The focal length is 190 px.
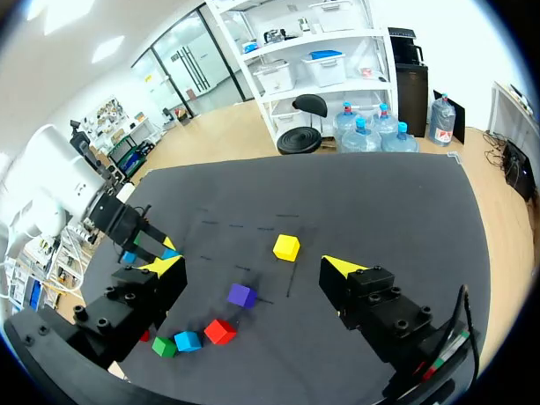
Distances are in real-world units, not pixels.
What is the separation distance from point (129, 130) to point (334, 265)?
4.996 m

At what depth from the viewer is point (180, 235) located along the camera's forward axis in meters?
0.421

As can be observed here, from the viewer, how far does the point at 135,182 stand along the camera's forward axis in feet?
9.885

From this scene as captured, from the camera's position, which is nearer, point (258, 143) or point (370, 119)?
point (370, 119)

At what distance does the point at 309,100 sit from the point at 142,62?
465.1cm

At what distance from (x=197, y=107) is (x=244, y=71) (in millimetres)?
3199

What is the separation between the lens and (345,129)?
109.5 centimetres

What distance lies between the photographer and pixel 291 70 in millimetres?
1229

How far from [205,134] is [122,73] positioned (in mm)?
3196

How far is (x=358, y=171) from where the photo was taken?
355 millimetres

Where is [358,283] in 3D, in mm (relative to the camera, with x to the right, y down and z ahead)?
(37, 34, 66)

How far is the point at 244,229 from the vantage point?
36.5 cm

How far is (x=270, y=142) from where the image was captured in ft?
6.824

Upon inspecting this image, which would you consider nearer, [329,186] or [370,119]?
[329,186]

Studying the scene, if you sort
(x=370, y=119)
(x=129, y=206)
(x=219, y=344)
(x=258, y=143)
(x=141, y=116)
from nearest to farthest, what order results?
(x=219, y=344) < (x=129, y=206) < (x=370, y=119) < (x=258, y=143) < (x=141, y=116)

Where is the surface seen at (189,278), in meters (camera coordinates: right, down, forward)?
(-0.159, 0.156, 0.329)

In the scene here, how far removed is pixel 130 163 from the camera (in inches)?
126.25

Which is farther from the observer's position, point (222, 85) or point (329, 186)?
point (222, 85)

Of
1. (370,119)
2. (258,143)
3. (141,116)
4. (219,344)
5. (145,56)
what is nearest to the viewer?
(219,344)

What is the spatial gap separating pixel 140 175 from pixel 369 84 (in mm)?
4012

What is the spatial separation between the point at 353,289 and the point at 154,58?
5.039 metres

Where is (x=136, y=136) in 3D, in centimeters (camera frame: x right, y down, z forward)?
(-323.4, -156.9, 344.7)

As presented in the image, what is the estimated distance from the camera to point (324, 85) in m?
1.136
